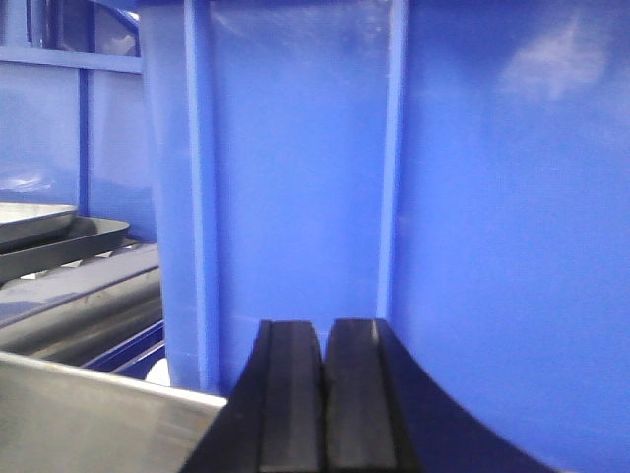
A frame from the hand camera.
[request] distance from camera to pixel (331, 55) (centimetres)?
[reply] 16.8 cm
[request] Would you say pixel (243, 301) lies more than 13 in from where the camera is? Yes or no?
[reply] no
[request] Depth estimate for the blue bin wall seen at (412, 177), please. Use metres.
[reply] 0.169 m
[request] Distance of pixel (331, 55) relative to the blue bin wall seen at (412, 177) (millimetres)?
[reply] 51 mm
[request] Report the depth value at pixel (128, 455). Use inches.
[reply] 7.6 in
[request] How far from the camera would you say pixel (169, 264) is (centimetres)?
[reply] 20.7 cm
